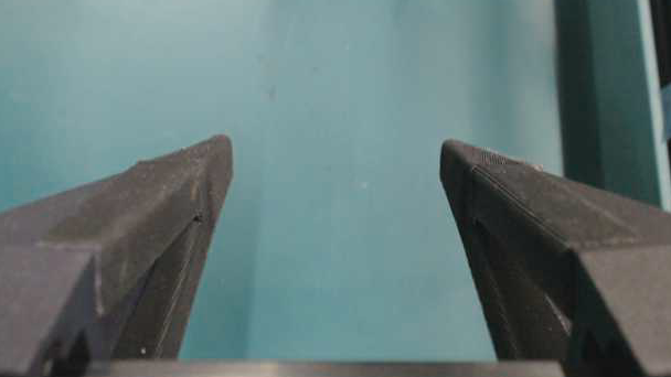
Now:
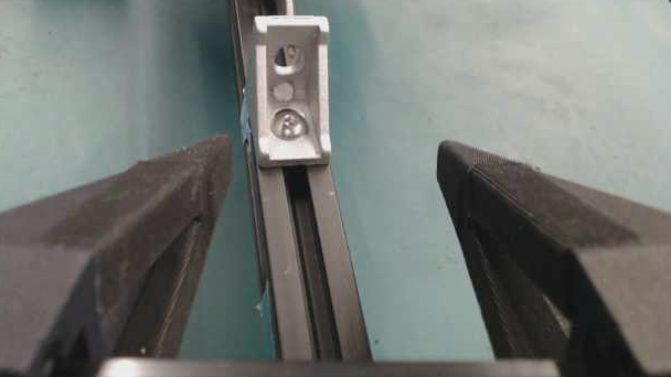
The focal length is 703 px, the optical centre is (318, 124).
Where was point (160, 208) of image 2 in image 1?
on the gripper
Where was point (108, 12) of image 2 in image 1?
out of view
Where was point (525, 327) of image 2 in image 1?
on the gripper
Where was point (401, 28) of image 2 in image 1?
out of view
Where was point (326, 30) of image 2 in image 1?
out of view
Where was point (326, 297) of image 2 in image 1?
out of view
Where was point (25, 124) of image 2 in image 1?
out of view
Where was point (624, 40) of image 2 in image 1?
out of view
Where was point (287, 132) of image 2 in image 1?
out of view
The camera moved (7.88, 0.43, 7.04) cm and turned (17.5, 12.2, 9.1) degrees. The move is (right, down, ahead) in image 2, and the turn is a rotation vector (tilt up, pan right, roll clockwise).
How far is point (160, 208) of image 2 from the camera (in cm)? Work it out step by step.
In image 1: it moves with the camera, so can't triangulate
Depth ≈ 12.1 cm
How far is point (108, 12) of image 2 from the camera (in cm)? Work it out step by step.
In image 1: out of view, so can't triangulate
Depth ≈ 26.5 cm
